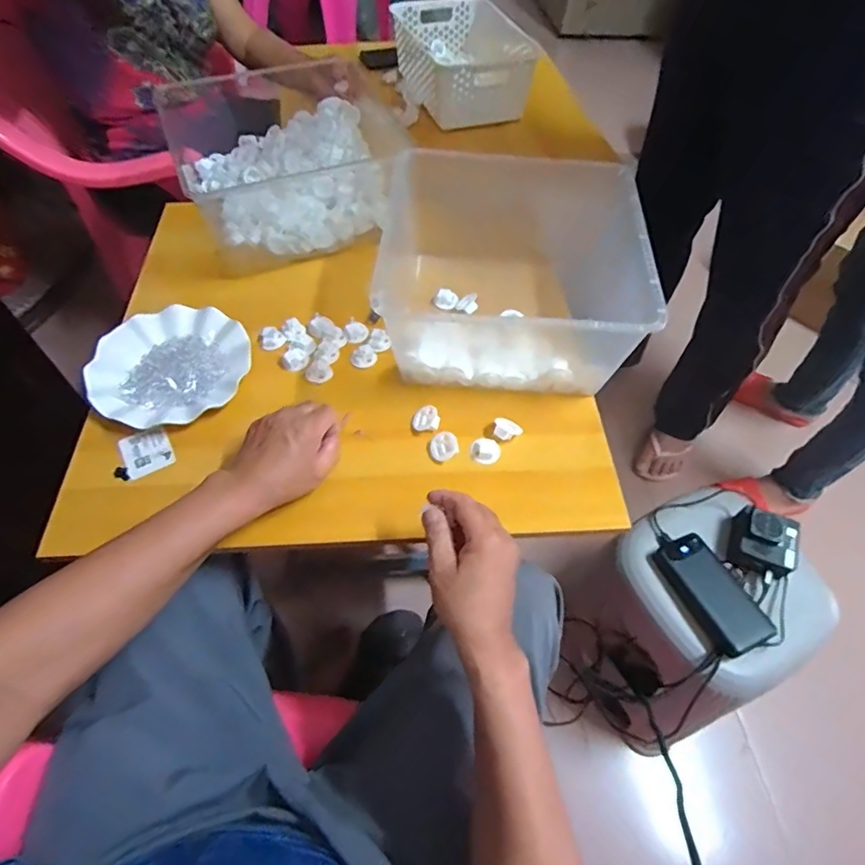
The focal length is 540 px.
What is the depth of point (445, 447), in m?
0.592
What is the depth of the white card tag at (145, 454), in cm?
59.2
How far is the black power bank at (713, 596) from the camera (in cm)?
71.2
